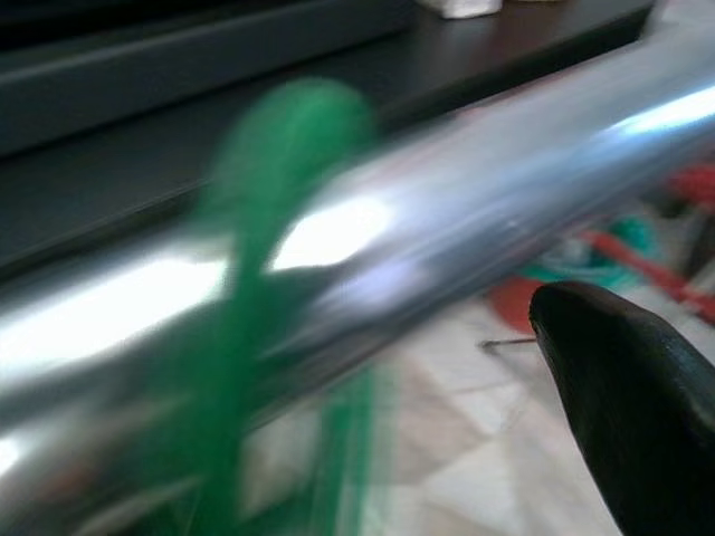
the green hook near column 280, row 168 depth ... 8.1 cm.
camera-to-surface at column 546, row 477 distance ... 82.5 cm.
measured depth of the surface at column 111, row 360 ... 11.1 cm.
